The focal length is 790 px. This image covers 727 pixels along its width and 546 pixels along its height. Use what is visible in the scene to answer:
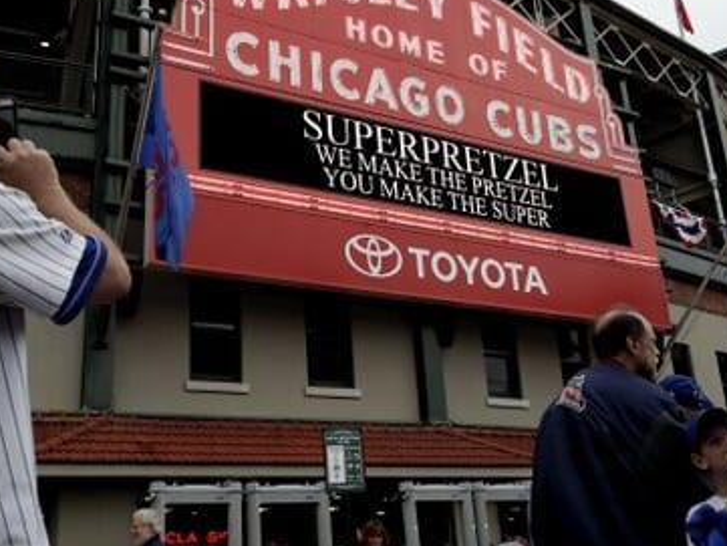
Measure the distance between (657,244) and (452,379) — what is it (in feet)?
20.5

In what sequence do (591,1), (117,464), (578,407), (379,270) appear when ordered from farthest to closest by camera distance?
(591,1)
(379,270)
(117,464)
(578,407)

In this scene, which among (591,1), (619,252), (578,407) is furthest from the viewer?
(591,1)

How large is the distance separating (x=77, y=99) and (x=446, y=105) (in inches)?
255

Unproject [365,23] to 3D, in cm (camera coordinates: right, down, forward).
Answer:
(3, -444, 1402)

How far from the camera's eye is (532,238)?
14.1 m

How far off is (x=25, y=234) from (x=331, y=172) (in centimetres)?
1074

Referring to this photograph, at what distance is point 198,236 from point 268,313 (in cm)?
228

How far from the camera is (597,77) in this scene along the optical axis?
669 inches

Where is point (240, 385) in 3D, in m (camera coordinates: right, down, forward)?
(-1.85, 1.69, 11.86)

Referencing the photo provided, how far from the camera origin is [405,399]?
1336 cm

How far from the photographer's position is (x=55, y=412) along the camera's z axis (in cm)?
1021

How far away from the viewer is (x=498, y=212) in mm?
13939

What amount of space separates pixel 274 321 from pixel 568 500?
967 centimetres

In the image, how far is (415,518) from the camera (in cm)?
1202

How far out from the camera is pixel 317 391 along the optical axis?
41.1 ft

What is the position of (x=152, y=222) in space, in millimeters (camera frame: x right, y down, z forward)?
(-2765, -658, 10207)

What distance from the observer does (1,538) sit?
4.79 ft

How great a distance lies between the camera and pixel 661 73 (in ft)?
68.3

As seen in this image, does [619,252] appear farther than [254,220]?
Yes

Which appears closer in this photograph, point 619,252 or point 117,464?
point 117,464

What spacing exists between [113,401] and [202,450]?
1393mm
